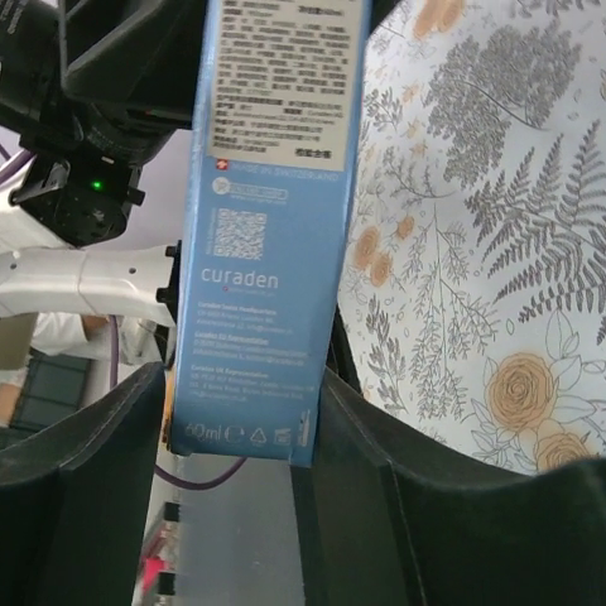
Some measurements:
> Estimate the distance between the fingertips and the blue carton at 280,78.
Distance from the fingertips to the blue carton: 8.1 centimeters.
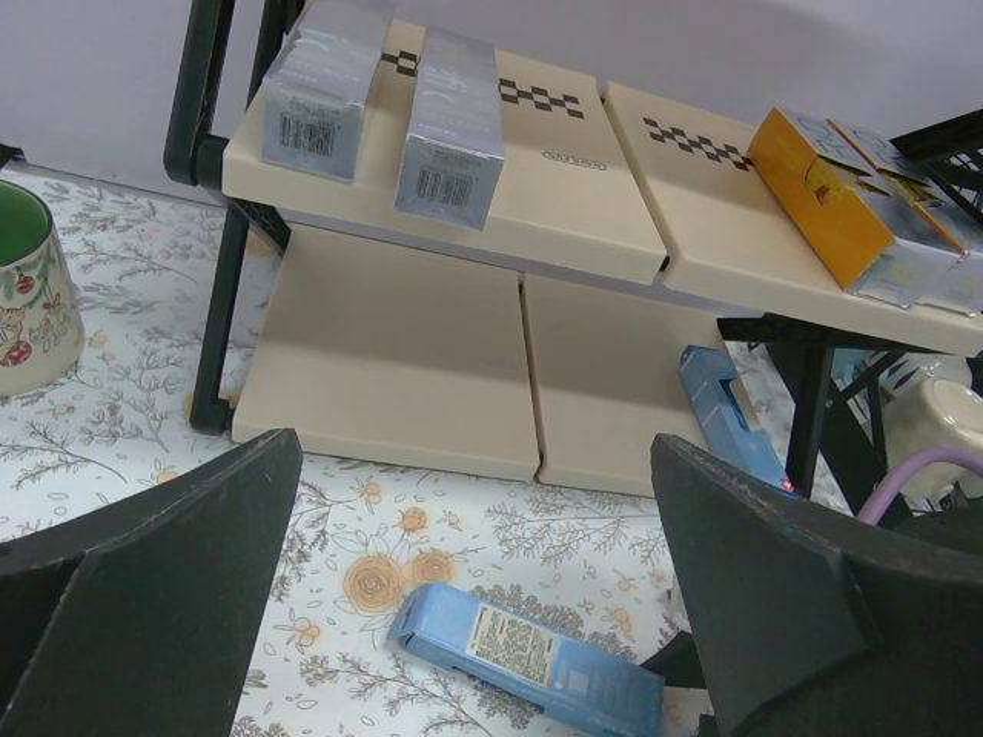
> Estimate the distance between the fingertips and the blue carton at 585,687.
Distance from the fingertips to the blue carton at 585,687: 27.4 centimeters.
